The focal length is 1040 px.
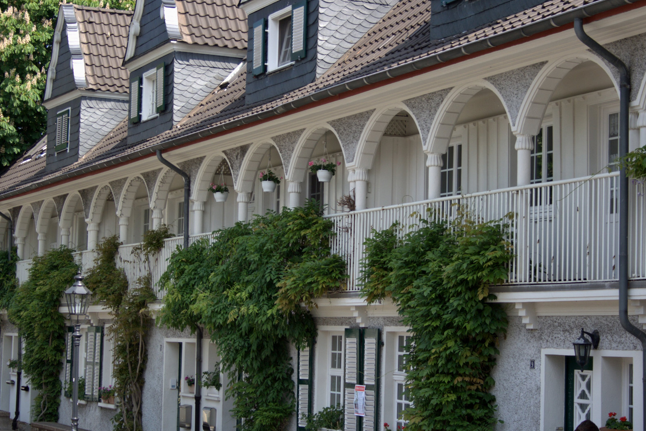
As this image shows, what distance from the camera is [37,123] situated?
3327 cm

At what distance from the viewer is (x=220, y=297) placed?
16.3m

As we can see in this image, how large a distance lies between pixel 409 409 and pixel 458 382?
30.2 inches

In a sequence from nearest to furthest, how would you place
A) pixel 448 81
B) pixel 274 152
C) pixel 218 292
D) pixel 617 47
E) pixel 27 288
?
pixel 617 47, pixel 448 81, pixel 218 292, pixel 274 152, pixel 27 288

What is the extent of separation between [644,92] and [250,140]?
8.62 metres

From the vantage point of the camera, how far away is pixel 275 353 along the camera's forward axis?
16496 millimetres

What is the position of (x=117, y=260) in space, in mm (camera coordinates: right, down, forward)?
(-4329, 954, 21991)

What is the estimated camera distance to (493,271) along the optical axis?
1150cm

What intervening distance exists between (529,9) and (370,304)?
4288 millimetres

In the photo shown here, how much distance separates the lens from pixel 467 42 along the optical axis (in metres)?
11.8

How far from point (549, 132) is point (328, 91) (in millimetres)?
3059

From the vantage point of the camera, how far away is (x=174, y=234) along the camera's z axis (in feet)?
69.1

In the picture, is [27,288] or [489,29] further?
[27,288]

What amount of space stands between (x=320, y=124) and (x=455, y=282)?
497 cm

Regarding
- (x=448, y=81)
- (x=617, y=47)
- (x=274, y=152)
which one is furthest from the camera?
(x=274, y=152)

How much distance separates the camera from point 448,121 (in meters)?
13.3

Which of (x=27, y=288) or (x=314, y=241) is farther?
(x=27, y=288)

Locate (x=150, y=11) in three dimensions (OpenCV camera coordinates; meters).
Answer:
(-3.85, -4.55, 23.16)

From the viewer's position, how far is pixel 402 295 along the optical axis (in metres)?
12.6

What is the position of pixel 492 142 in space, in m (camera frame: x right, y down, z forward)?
(2.39, -1.03, 14.69)

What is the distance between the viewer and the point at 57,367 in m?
24.9

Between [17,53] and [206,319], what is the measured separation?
58.8 ft

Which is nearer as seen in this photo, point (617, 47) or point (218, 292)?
point (617, 47)
